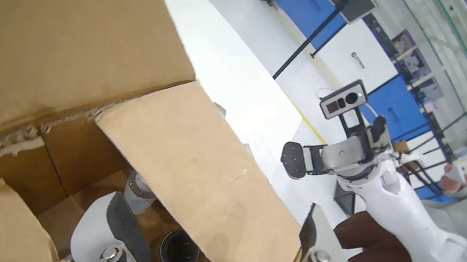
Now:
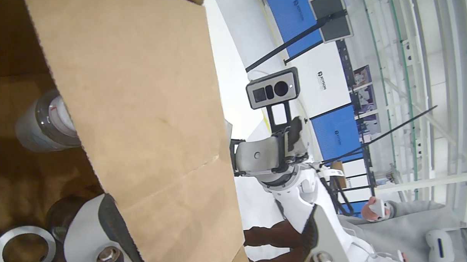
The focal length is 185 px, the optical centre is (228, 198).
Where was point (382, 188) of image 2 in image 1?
[464, 160]
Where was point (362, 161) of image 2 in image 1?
[430, 133]
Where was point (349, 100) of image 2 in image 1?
[395, 71]
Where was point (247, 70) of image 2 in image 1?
[275, 77]
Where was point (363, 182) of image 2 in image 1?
[439, 157]
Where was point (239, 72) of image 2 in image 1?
[268, 83]
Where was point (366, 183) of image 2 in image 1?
[442, 158]
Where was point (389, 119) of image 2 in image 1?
[449, 79]
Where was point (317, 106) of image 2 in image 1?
hidden
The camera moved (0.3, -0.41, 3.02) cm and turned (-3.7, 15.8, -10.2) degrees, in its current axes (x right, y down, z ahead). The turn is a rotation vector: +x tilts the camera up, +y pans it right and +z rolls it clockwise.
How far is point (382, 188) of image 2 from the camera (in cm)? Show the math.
Match in image 1: (464, 160)
Lens distortion: too large to triangulate
Depth by eye ≈ 480.7 cm
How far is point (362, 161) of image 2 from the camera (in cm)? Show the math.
Match in image 1: (430, 133)
Lens distortion: too large to triangulate
Depth by eye ≈ 340.1 cm
